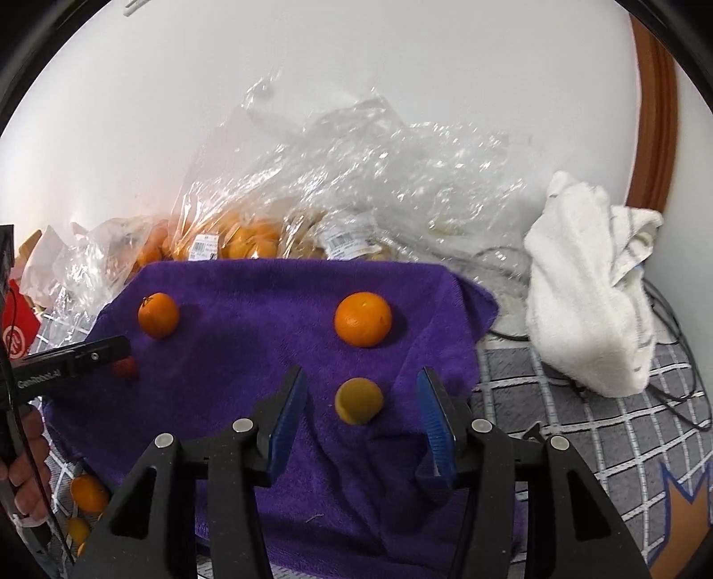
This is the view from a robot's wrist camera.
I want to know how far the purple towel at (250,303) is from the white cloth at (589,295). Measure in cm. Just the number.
27.1
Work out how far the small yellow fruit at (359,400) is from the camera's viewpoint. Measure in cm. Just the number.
14.3
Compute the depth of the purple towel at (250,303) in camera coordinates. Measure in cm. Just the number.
23.4
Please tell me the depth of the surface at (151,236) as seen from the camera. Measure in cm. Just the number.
30.3
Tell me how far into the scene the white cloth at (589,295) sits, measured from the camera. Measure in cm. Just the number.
13.7
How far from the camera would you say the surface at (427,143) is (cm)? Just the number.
24.1
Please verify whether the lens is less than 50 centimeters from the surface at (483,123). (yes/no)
Yes
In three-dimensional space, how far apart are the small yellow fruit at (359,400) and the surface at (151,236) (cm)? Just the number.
37.4
